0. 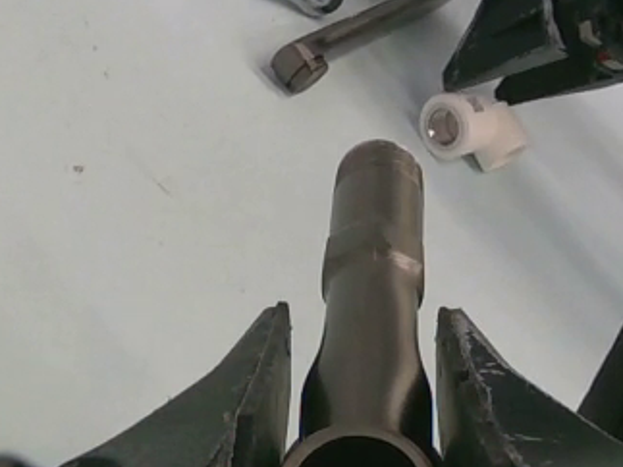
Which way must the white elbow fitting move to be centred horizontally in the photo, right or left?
Left.
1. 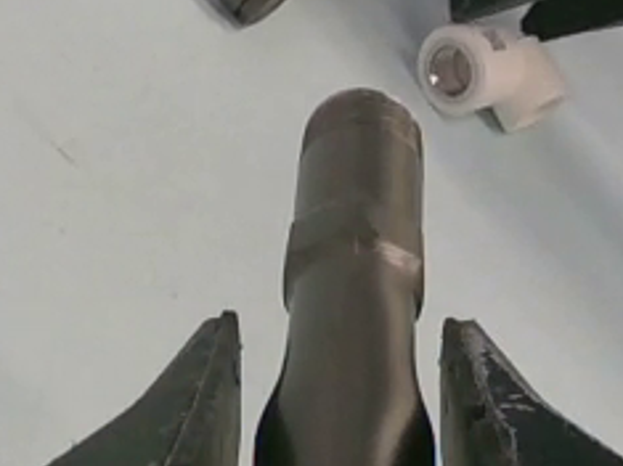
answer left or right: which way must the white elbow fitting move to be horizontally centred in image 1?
Left.
